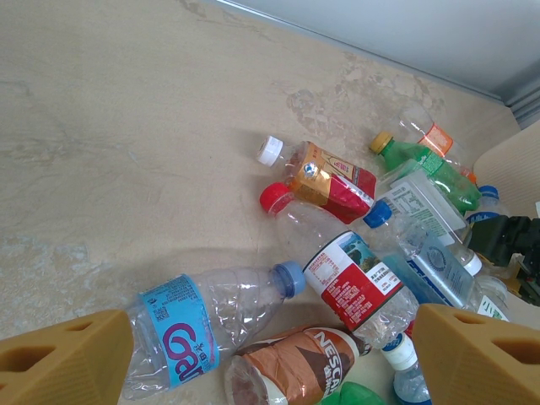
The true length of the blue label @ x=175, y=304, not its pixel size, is 0.068 m.
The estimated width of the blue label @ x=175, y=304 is 0.035 m.
